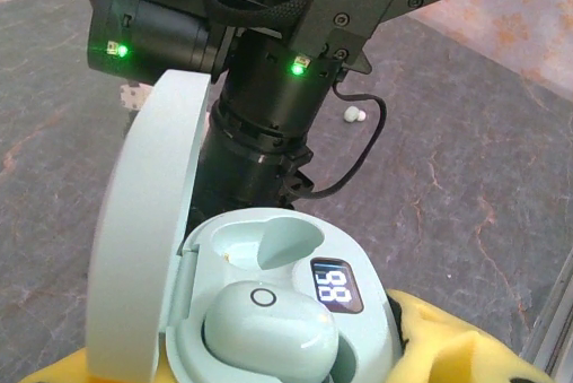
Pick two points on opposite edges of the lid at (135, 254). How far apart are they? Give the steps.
True size: about 4.8 cm
Endpoints: (111, 378), (171, 71)
Size in the image = sqrt((171 - 111)^2 + (378 - 71)^2) = 313 px
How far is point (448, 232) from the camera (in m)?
0.43
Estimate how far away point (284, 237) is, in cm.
10.4
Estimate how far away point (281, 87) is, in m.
0.23
